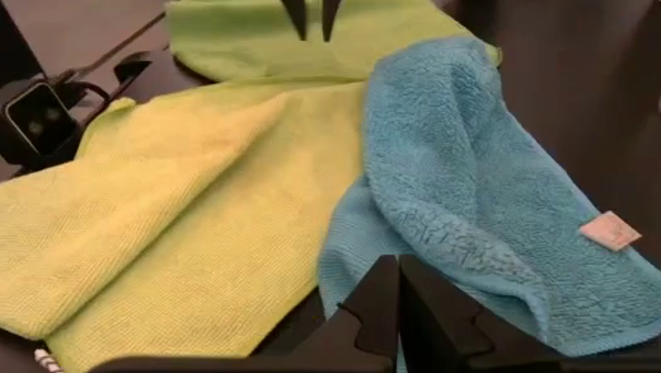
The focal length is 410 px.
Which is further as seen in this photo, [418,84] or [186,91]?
[186,91]

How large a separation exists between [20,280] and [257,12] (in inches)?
13.38

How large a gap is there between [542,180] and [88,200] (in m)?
0.270

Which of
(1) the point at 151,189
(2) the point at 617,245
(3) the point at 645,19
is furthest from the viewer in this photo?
(3) the point at 645,19

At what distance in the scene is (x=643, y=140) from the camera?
265mm

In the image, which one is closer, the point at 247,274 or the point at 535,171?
the point at 247,274

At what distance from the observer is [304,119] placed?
30.2 centimetres

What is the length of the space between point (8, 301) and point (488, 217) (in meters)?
0.238

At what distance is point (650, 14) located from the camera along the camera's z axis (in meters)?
0.419

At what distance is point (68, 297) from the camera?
194mm

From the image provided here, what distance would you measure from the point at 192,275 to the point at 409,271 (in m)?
0.149

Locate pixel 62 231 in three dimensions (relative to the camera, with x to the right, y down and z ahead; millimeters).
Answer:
(-147, 25, 232)

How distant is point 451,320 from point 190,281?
0.168 m

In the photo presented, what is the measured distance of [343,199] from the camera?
231 millimetres

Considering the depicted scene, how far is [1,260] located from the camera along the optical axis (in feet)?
0.726

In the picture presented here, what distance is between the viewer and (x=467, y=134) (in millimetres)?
263

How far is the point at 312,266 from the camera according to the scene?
0.209 metres

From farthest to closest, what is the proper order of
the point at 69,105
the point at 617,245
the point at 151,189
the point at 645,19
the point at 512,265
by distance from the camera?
the point at 645,19
the point at 69,105
the point at 151,189
the point at 617,245
the point at 512,265

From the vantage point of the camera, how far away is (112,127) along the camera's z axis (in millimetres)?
316

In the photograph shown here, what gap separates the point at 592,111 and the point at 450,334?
30.4 cm

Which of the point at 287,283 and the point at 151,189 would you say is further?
the point at 151,189

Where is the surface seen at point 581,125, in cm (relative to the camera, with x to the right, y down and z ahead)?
(18.0, -4.4, 28.4)

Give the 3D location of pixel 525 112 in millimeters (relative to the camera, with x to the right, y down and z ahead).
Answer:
(147, -55, 303)
